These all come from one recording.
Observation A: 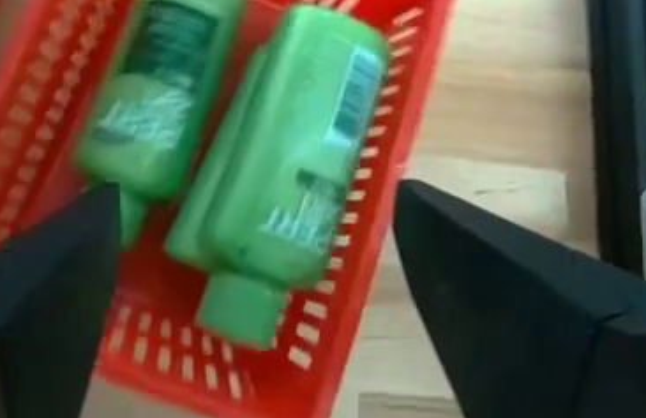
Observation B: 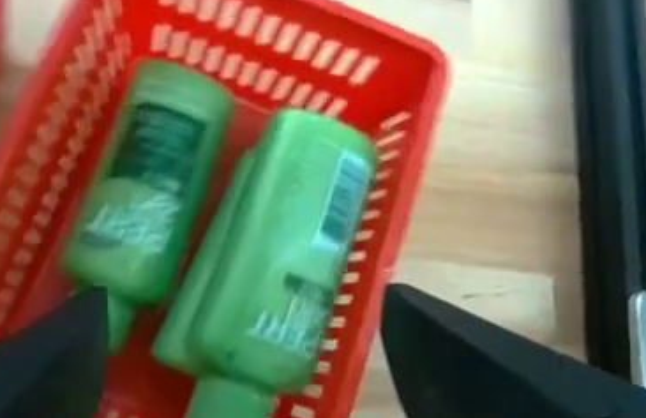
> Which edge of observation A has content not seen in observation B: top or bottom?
bottom
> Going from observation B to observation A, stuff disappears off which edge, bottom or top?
top
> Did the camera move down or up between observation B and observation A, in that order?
down
